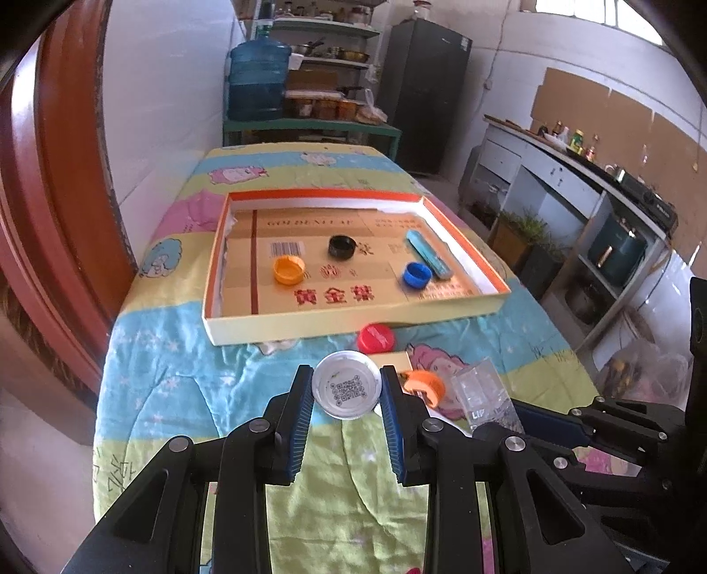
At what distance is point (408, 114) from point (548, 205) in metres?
1.31

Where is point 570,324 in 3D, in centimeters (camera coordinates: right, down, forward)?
(107.4, 10.6, 99.3)

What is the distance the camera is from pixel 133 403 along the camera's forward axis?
0.491 ft

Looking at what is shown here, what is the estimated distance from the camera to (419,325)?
0.822 ft

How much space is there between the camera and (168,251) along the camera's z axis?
0.27m

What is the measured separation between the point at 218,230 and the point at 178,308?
9.3cm

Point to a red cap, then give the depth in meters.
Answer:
[376,338], 0.217 meters

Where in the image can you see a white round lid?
(347, 391)

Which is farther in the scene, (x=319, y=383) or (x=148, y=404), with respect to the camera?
(x=148, y=404)

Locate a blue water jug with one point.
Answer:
(259, 82)

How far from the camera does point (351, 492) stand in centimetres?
14.4

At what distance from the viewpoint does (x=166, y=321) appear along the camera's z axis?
0.21 meters

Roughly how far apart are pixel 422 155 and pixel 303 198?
223.9cm

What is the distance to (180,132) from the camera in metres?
0.38

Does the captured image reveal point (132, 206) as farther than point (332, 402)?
Yes

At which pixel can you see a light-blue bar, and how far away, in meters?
(429, 254), 0.319 meters

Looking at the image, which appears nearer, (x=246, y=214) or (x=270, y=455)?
(x=270, y=455)

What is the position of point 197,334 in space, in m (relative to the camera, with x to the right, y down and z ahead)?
(-0.126, 0.027, 0.204)

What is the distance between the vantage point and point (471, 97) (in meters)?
1.73

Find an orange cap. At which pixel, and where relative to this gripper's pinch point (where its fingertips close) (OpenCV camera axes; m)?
[288,270], offset (-0.059, -0.066, 0.133)

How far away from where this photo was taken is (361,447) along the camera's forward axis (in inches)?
6.55

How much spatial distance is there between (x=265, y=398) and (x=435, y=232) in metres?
0.33

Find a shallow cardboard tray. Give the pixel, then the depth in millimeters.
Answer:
(309, 325), 210 millimeters
